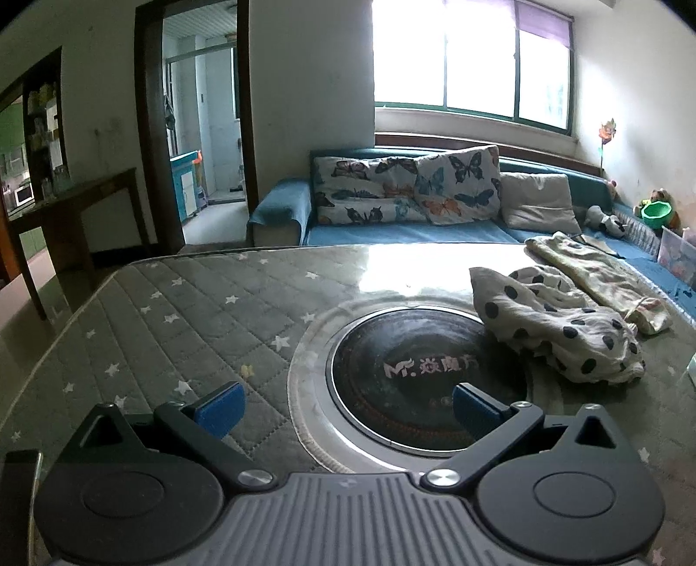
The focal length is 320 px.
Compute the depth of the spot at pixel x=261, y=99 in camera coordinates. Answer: 161 cm.
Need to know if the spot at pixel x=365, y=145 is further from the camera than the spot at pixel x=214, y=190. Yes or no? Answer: No.
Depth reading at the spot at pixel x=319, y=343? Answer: 38 cm.
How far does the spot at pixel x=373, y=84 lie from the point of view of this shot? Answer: 161 cm.
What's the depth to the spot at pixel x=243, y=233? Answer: 251 cm.
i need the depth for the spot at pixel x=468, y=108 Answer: 224 cm.
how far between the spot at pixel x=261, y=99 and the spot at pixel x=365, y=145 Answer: 70 cm.
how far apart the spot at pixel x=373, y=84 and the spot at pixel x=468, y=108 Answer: 112 cm.
